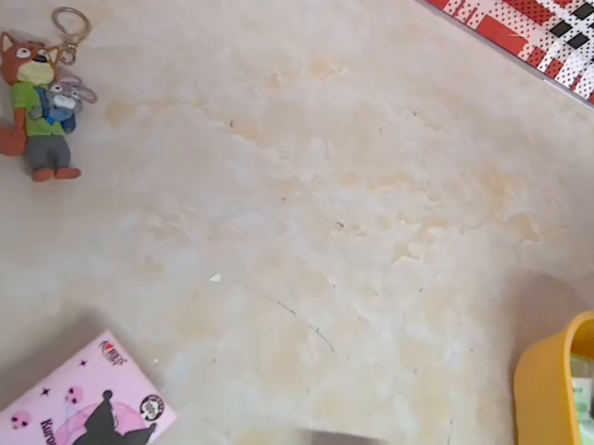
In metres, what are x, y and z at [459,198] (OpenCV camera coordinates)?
(0.144, -0.020, 0.480)

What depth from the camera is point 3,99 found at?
1.094 feet

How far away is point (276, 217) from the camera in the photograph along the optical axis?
0.39 meters

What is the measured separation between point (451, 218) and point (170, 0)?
0.880 feet

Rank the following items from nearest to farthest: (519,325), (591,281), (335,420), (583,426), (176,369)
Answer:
(176,369), (335,420), (583,426), (519,325), (591,281)

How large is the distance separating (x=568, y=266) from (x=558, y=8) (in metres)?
0.27

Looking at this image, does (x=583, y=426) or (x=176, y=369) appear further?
(x=583, y=426)

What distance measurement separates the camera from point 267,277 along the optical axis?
1.214 ft

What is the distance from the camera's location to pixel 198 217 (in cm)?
36.2

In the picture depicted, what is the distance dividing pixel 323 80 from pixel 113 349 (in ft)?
0.83

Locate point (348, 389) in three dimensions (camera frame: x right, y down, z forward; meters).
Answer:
(0.036, 0.099, 0.370)

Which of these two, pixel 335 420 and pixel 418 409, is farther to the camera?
pixel 418 409

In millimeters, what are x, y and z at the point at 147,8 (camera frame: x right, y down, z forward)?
(-98, -137, 398)

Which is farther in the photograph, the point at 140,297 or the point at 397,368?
the point at 397,368

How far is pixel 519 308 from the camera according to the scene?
46.8 centimetres

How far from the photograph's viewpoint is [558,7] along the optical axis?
583mm

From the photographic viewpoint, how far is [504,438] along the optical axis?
16.24 inches

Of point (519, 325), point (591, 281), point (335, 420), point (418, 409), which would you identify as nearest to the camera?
point (335, 420)

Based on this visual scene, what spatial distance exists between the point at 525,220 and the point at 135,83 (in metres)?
0.35

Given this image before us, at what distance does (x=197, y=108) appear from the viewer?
0.39 meters

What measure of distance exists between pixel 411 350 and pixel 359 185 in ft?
0.39

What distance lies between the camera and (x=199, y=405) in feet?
1.07

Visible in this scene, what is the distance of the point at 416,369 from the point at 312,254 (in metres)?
0.11
